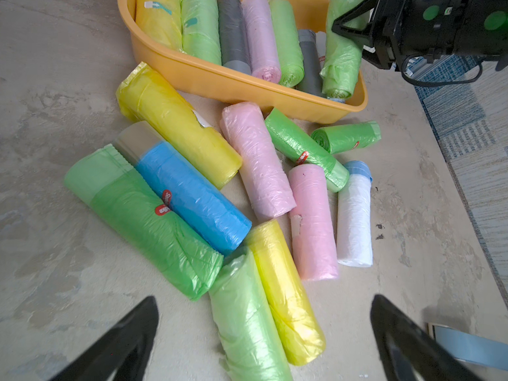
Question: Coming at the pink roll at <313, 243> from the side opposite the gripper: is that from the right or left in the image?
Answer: Right.

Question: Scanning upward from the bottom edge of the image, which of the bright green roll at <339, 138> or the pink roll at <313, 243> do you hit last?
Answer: The bright green roll.

